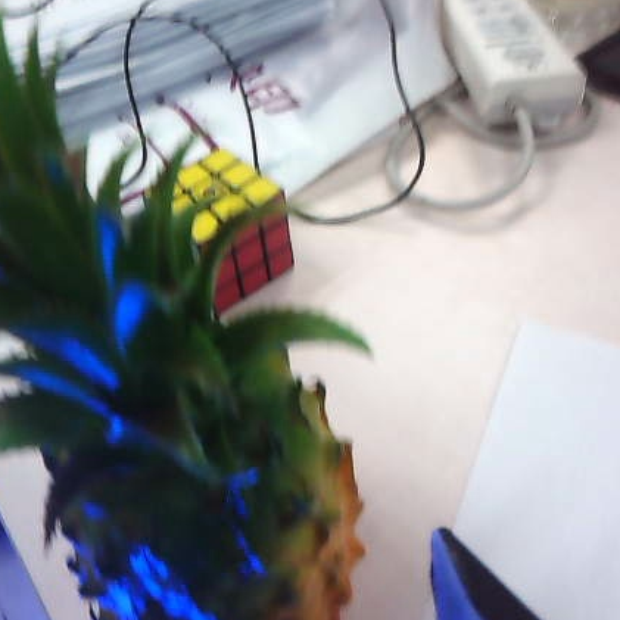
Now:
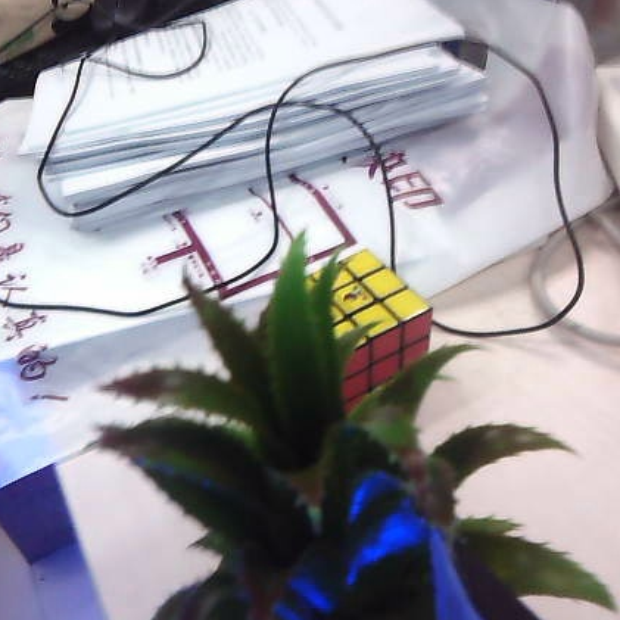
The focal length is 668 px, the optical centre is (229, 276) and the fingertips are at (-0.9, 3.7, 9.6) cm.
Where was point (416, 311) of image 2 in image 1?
[268, 196]
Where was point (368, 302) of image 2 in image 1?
[225, 194]
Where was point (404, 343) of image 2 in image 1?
[263, 230]
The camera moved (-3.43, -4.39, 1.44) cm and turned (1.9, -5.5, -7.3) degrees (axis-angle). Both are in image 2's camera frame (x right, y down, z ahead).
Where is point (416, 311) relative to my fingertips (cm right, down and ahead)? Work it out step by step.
Match in image 1: (268, 196)
Lens distortion: small
Corrected for the turn = (268, 196) rotated by (-1.9, 5.5, 7.3) degrees = (341, 227)
Disparity in y = 227 - 311 = -84 px
Pixels from centre = 227 - 276 = -49 px
Depth = (focal length · move down - pixels from centre · move ahead) / disparity = (668 · (-4.39) - (-49) · 1.44) / (-84) = (-2932.52 - (-70.56)) / (-84) = -2861.96 / (-84) = 34.1 cm
Right of the camera = (x - centre x) · depth / focal length = (416 - 229) · 34.1 / 668 = 9.5 cm
Down from the camera = (y - centre y) · depth / focal length = (311 - 276) · 34.1 / 668 = 1.8 cm
From the fingertips = (right, down, depth) - fingertips = (9.5, 1.8, 34.1) - (-0.9, 3.7, 9.6) = (10.4, -1.9, 24.5) cm
Between the fingers? no
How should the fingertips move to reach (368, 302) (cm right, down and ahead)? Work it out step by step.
Match in image 1: (225, 194)
Lens distortion: small
Corrected for the turn = (225, 194) rotated by (-1.9, 5.5, 7.3) degrees = (298, 220)
Disparity in y = 220 - 302 = -82 px
Pixels from centre = 220 - 276 = -56 px
Depth = (focal length · move down - pixels from centre · move ahead) / disparity = (668 · (-4.39) - (-56) · 1.44) / (-82) = (-2932.52 - (-80.64)) / (-82) = -2851.88 / (-82) = 34.8 cm
Right of the camera = (x - centre x) · depth / focal length = (368 - 229) · 34.8 / 668 = 7.2 cm
Down from the camera = (y - centre y) · depth / focal length = (302 - 276) · 34.8 / 668 = 1.4 cm
From the fingertips = (right, down, depth) - fingertips = (7.2, 1.4, 34.8) - (-0.9, 3.7, 9.6) = (8.1, -2.3, 25.2) cm
Between the fingers? no
